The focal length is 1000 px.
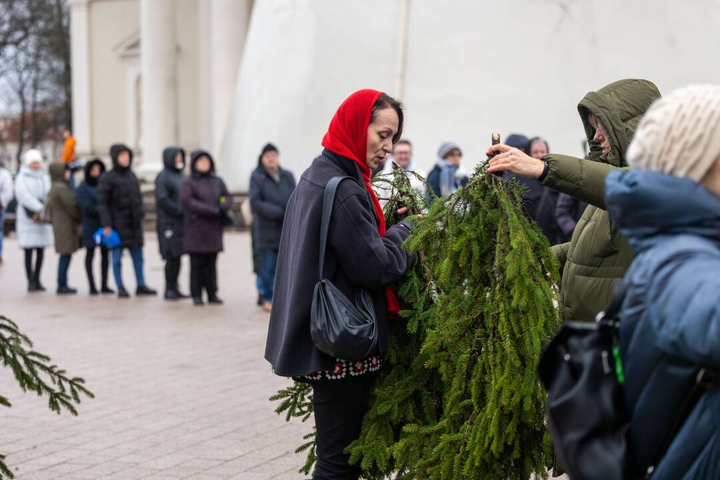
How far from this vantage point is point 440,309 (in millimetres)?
3311

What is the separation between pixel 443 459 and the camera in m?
3.20

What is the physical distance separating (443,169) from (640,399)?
7.93 metres

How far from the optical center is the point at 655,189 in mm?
1915

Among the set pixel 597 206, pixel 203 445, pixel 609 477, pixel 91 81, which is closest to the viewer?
pixel 609 477

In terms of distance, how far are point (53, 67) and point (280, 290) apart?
45.9 meters

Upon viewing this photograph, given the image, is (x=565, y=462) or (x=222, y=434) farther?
(x=222, y=434)

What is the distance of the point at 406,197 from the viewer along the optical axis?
3.81 metres

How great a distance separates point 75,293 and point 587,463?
11.7 m

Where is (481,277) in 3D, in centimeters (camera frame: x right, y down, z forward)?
(39, 12, 324)

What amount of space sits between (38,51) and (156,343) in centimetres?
3852

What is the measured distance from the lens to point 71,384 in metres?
4.16

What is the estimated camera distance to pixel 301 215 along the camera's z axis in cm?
341

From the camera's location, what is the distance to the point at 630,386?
77.7 inches

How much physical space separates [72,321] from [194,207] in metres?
1.89

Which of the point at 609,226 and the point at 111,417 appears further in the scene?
the point at 111,417

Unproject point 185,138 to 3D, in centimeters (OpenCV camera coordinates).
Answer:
(-598, -348, 3425)

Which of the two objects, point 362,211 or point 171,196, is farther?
point 171,196

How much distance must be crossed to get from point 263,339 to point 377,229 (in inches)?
229

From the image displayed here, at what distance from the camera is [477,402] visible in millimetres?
3178

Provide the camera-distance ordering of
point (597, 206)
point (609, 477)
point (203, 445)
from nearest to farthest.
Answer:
point (609, 477) → point (597, 206) → point (203, 445)

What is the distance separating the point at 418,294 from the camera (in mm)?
3477

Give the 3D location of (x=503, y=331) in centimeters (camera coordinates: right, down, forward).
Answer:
(44, 28, 310)
